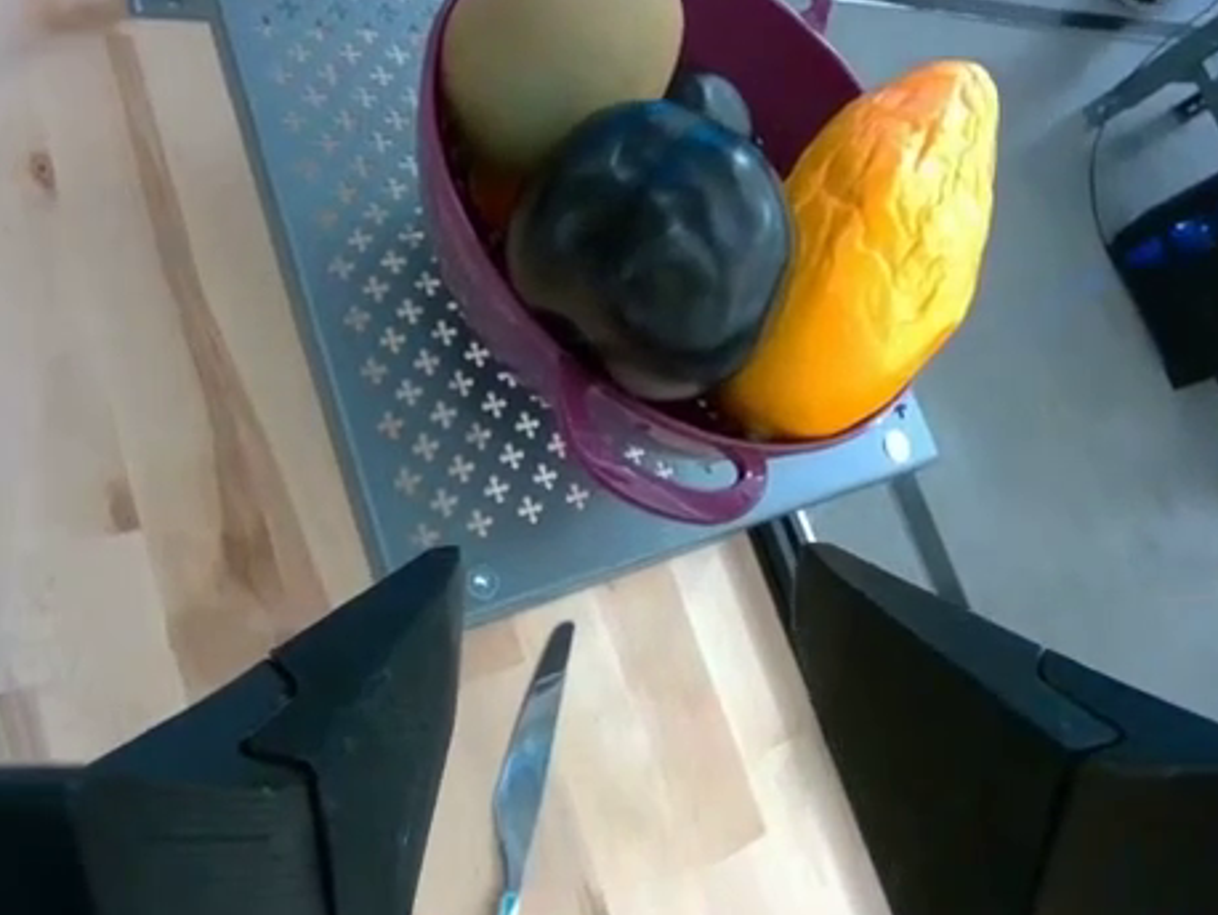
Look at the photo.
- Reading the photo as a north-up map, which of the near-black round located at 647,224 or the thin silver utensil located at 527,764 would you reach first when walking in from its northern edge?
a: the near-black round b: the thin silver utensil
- a
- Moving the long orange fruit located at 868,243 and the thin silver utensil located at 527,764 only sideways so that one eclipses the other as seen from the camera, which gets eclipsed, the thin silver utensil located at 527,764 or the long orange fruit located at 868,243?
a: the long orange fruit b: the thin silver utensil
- b
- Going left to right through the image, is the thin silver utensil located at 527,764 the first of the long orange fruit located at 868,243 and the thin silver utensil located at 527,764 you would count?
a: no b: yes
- b
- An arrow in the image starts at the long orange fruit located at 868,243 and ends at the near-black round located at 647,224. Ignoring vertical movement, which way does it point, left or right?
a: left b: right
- a
